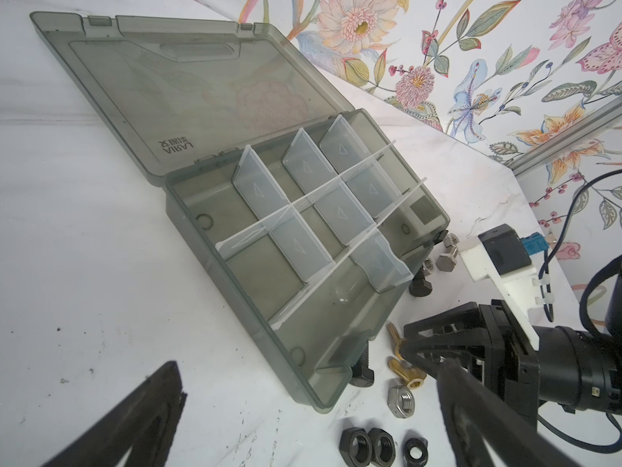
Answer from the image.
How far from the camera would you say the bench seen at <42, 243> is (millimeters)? 181 millimeters
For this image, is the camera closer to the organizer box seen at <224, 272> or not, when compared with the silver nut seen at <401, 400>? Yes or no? yes
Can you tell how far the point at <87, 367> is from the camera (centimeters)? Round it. 17 centimeters
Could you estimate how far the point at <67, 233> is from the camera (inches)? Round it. 7 inches
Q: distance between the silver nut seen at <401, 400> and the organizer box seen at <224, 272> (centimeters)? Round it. 21 centimeters
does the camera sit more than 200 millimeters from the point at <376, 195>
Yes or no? yes
